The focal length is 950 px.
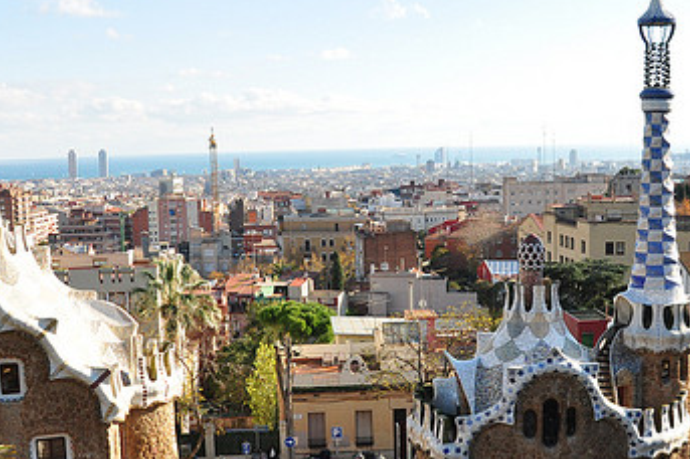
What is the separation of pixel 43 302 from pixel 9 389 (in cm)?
260

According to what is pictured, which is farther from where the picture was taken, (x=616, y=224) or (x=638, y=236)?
(x=616, y=224)

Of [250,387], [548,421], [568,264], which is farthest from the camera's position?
[568,264]

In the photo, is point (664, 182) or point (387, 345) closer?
point (664, 182)

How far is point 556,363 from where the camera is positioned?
2510 cm

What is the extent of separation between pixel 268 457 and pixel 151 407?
43.2ft

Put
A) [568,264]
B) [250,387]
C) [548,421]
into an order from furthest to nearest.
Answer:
[568,264], [250,387], [548,421]

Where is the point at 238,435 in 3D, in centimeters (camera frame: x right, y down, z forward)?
(-464, 901, 4109)

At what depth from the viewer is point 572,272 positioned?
59.9m

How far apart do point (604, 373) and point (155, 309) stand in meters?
18.9

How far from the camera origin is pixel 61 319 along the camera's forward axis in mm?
26771

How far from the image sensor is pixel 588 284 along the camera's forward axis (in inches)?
2311

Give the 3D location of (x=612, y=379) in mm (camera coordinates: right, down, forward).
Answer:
(8002, 4486, 28023)

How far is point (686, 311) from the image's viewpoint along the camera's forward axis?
91.6 feet

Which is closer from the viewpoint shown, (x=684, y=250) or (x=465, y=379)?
(x=465, y=379)

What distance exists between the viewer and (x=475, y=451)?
25.6 meters

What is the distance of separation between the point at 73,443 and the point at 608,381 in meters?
15.5

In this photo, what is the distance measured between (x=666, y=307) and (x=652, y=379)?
2203mm

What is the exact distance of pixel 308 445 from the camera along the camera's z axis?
4052 cm

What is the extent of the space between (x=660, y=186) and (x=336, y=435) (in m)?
18.2

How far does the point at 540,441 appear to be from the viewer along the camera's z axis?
2552 centimetres

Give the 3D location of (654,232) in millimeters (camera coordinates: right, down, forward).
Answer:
(9261, 99, 28168)

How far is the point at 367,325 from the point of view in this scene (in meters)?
56.7
